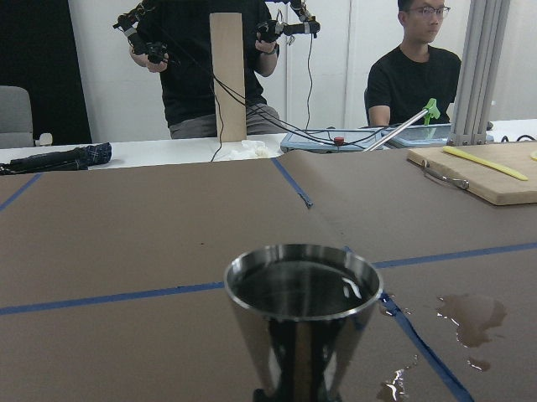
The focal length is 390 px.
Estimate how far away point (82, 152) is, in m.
1.02
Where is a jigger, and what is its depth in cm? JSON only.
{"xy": [304, 299], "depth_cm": 14.1}
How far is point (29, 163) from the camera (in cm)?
92.0
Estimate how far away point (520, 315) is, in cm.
30.1
